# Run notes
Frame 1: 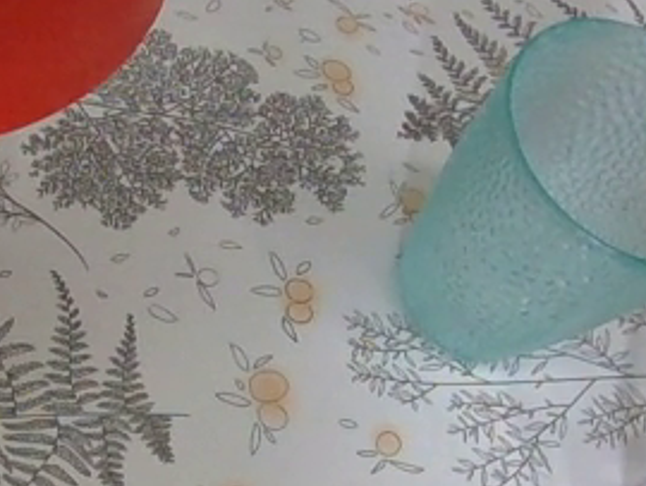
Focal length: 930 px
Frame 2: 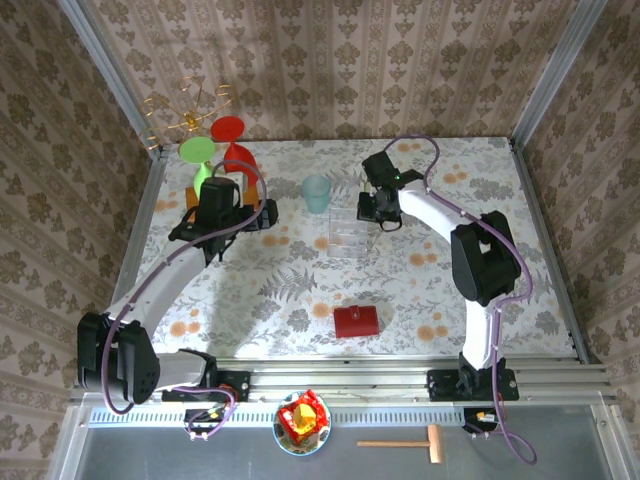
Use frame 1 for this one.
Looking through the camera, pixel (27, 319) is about 11.1 in away.
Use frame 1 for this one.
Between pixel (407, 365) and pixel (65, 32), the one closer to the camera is pixel (65, 32).
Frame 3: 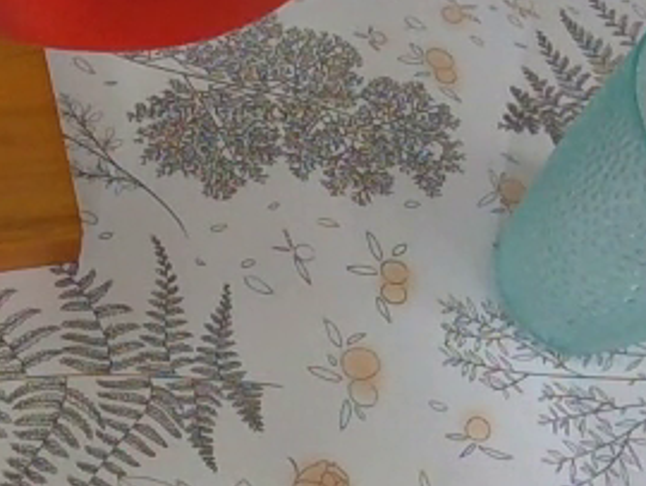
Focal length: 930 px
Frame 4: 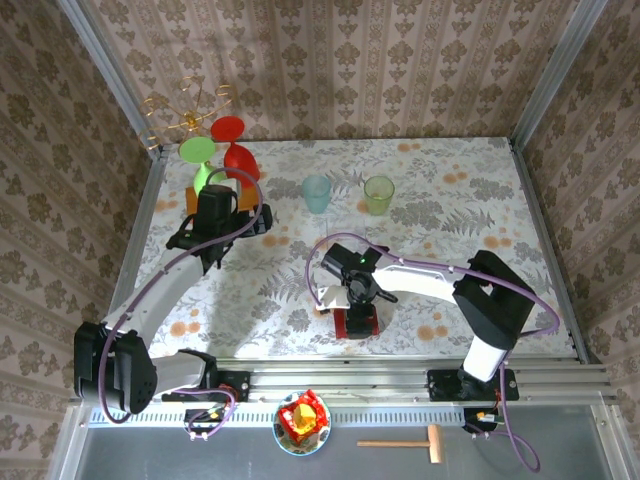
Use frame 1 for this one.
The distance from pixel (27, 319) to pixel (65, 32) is 7.4 in.
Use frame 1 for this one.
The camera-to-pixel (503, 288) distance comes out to 10.6 in.
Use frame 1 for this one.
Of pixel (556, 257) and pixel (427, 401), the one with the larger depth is pixel (427, 401).
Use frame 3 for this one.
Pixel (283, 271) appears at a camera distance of 12.2 in.
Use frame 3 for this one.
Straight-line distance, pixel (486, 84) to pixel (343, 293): 4.4 in.
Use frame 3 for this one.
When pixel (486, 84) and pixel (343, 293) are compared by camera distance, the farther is pixel (486, 84).
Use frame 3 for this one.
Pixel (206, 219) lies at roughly 12.2 in from the camera.
